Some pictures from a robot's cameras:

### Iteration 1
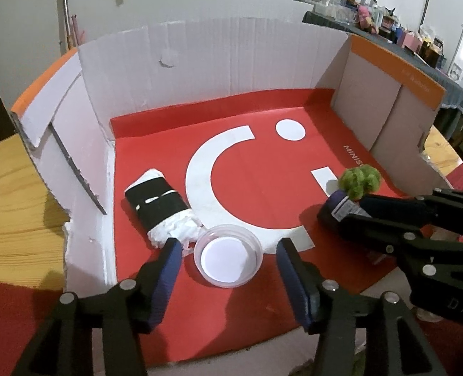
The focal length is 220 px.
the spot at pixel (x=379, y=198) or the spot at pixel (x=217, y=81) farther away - the spot at pixel (x=217, y=81)

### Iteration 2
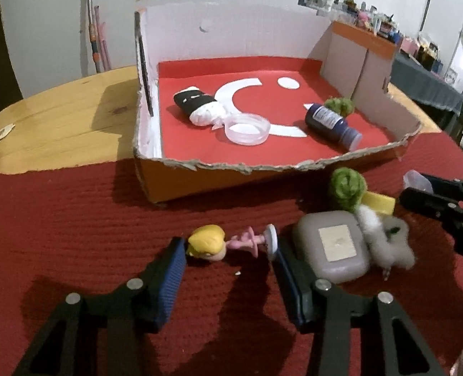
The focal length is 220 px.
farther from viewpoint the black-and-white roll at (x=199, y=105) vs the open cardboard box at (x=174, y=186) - the black-and-white roll
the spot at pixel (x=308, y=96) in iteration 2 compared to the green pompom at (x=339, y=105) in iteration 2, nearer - the green pompom at (x=339, y=105) in iteration 2

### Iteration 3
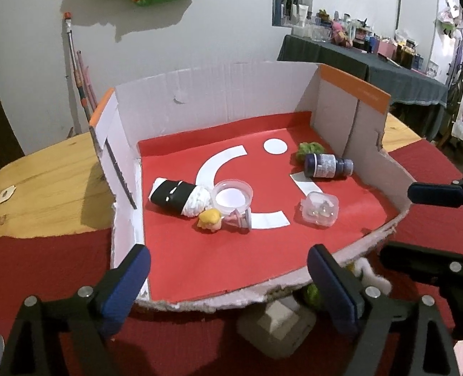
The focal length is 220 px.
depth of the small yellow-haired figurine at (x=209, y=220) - 20 centimetres
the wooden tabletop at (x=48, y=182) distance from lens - 26 centimetres
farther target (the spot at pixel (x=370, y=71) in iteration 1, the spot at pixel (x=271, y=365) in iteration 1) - the spot at pixel (x=370, y=71) in iteration 1

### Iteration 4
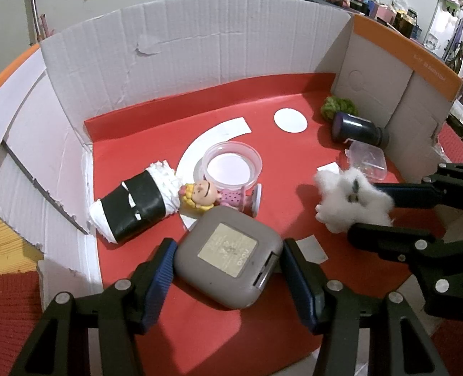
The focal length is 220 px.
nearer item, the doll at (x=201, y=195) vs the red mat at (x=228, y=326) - the red mat
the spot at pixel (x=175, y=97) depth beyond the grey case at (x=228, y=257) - 6 centimetres
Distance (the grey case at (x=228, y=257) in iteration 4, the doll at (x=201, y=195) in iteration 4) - 4 centimetres
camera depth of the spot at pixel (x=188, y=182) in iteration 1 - 17 centimetres
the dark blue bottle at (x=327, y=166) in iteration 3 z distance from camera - 24 centimetres
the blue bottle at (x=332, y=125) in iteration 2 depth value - 18 centimetres
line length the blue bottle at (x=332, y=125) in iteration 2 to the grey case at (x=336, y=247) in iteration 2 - 12 centimetres
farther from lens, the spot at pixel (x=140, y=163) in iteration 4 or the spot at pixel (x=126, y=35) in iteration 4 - the spot at pixel (x=140, y=163) in iteration 4
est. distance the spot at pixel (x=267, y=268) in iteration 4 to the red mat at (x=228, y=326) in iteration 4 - 4 centimetres
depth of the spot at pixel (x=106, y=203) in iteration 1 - 15 centimetres
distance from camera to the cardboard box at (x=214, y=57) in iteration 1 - 17 centimetres
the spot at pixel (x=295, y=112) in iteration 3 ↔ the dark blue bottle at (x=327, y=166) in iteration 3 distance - 12 centimetres
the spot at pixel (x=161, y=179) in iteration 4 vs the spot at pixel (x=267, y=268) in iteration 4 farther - the spot at pixel (x=161, y=179) in iteration 4
